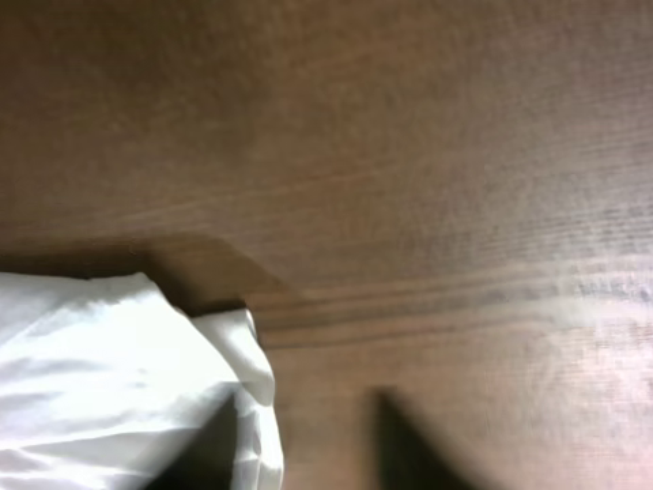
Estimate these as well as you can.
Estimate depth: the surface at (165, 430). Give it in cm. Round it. approx. 21 centimetres
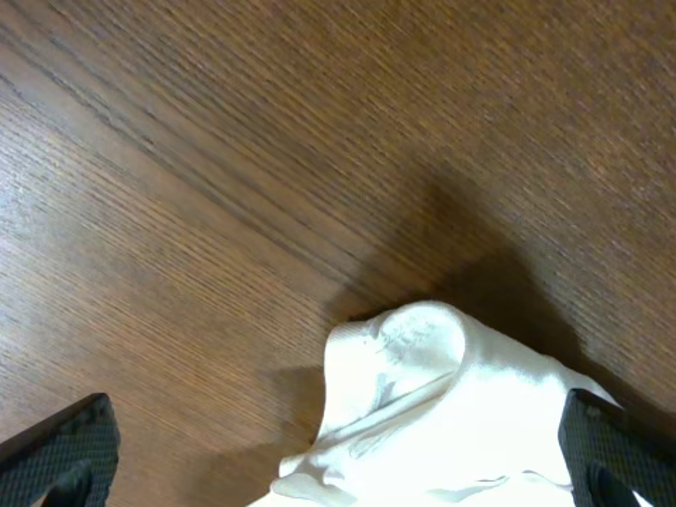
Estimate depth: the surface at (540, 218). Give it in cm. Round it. approx. 15 centimetres
